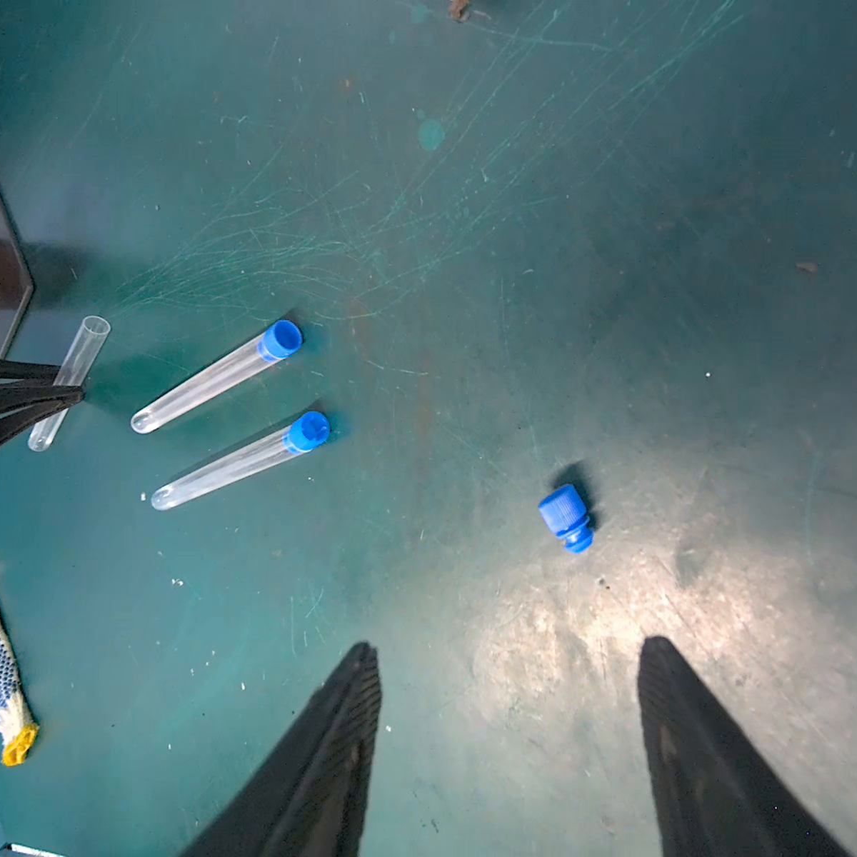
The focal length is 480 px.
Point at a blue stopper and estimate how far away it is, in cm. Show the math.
Position in the image: (562, 507)
Edge pixels: (551, 493), (588, 547)
Apparent size = sqrt((588 - 551)**2 + (547 - 493)**2) = 65 px
Actual size ~ 2.3 cm
Distance from the camera = focal length * actual size / apparent size = 480 * 2.3 / 65 = 17.0 cm
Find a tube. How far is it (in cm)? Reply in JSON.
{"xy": [95, 328], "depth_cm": 34.0}
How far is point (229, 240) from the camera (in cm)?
26.6
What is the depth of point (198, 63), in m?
0.27
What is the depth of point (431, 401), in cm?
21.0
